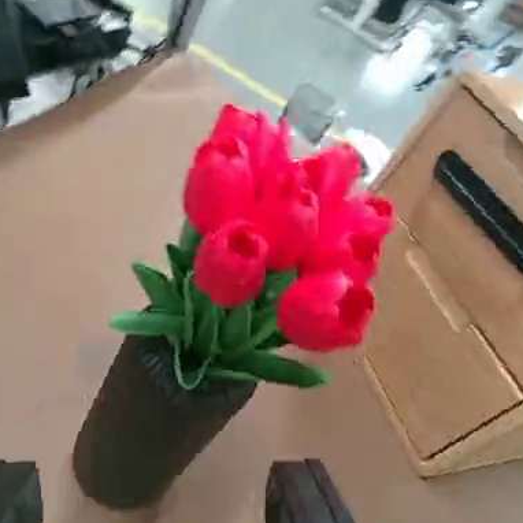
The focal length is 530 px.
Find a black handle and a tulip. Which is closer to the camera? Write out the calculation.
Black handle: pixel (488, 211), depth ≈ 52.4 cm
Tulip: pixel (233, 252), depth ≈ 22.5 cm
Compare the depths: 22.5 < 52.4
Closer to the camera: tulip
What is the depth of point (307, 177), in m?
0.264
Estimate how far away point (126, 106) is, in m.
0.876
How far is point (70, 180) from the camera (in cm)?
71.1
